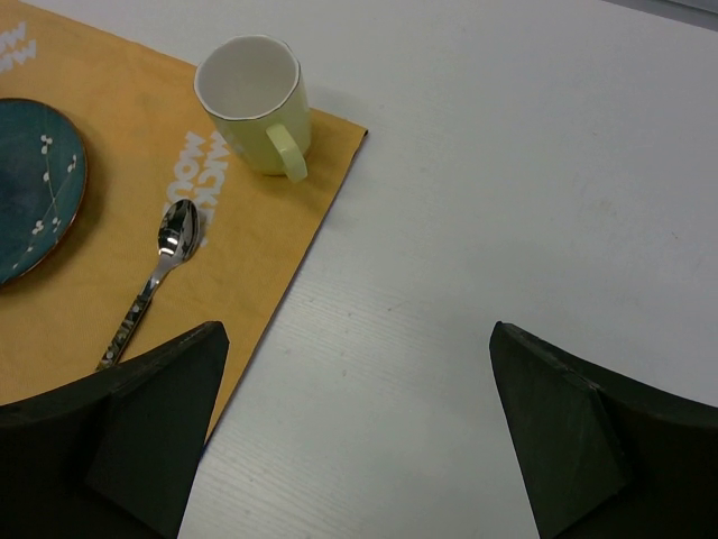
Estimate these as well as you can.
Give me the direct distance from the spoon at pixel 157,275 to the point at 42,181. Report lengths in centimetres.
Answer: The distance is about 17.0 centimetres.
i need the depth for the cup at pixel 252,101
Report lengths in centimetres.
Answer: It's roughly 35.3 centimetres from the lens.
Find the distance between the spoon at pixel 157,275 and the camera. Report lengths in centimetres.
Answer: Around 40.9 centimetres.
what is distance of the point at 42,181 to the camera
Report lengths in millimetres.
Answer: 445 millimetres from the camera.
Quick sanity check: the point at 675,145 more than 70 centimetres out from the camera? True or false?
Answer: False
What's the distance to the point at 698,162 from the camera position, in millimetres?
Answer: The point at 698,162 sits about 411 millimetres away.
